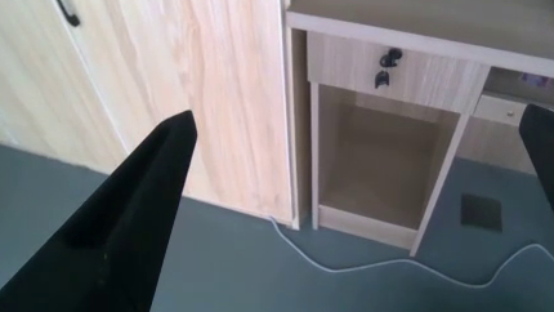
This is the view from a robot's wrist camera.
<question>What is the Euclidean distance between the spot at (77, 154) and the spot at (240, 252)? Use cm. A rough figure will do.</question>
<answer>51 cm.</answer>
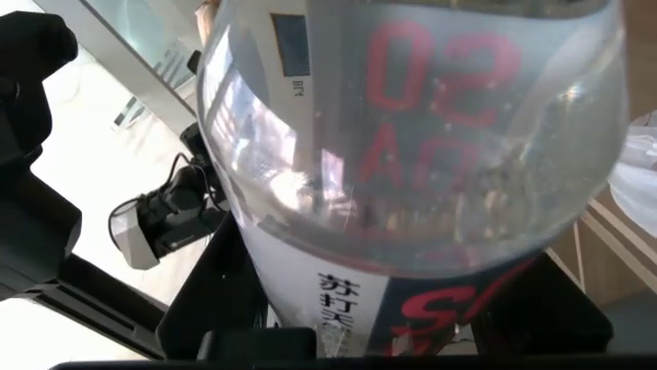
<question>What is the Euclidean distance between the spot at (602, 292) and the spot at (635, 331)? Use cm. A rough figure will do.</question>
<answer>12 cm.</answer>
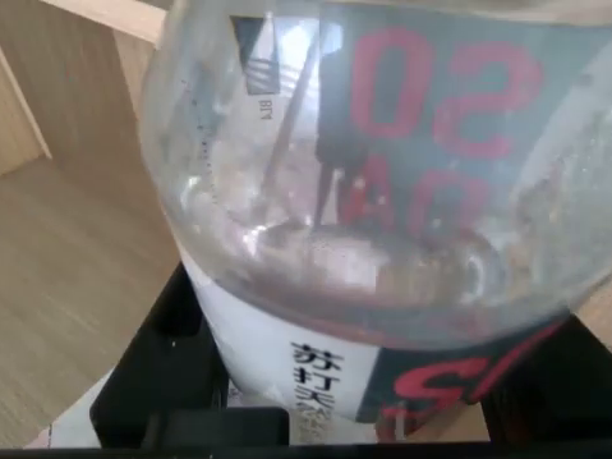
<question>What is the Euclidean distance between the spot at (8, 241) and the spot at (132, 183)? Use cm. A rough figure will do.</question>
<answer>14 cm.</answer>
